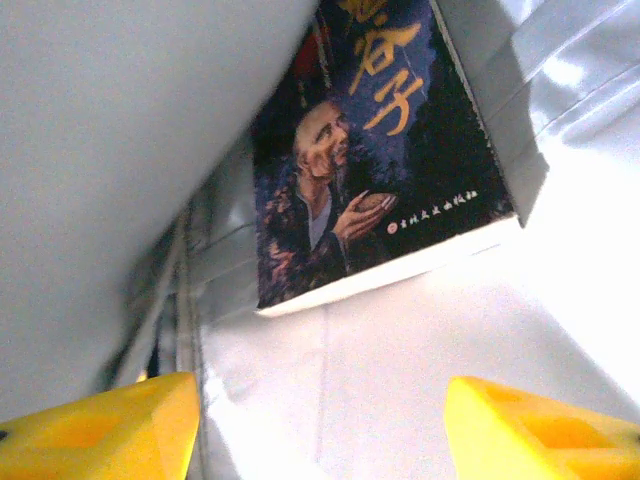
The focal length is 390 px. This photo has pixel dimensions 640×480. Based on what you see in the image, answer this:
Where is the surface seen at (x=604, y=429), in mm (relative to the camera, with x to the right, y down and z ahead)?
(50, 33, 69)

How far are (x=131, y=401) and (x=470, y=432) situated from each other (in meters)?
0.070

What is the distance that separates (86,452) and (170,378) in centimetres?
2.7

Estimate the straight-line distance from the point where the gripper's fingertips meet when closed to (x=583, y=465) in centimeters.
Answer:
5.2

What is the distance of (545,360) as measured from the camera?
15.7cm

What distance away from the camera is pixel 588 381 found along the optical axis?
0.481ft

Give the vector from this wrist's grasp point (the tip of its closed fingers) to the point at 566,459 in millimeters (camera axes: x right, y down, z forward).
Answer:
(37, -3, -34)

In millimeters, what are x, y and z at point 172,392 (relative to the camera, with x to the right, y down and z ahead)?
(-30, 31, 80)

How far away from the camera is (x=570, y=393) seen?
149 mm

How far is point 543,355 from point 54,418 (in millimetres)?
164

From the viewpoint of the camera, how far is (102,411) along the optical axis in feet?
0.235

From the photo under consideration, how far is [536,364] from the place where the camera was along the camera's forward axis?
15.9 centimetres

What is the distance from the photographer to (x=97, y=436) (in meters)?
0.072

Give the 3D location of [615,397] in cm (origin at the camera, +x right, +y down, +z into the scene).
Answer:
(10.7, 5.6, 14.1)

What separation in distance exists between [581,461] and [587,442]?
0.011m

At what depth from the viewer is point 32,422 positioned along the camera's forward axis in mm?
69

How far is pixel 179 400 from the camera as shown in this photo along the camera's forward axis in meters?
0.083

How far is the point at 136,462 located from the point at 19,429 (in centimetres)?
2.1

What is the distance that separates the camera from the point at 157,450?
73mm
